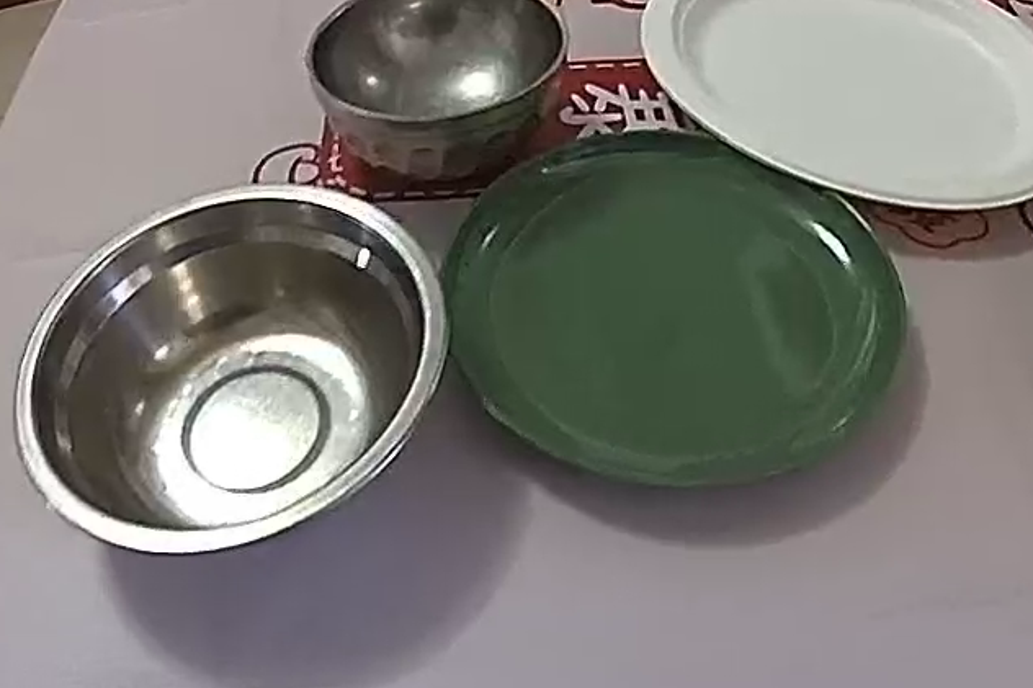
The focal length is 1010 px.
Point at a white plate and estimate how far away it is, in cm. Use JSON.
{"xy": [865, 75], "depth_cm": 48.6}
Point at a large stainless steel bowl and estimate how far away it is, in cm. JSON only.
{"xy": [232, 366], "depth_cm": 37.0}
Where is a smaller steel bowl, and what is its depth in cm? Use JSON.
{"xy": [435, 75], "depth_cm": 41.7}
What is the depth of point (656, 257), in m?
0.401
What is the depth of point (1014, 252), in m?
0.430
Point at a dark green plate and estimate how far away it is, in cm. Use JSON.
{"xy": [674, 312], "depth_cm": 38.6}
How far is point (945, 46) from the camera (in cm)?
50.7
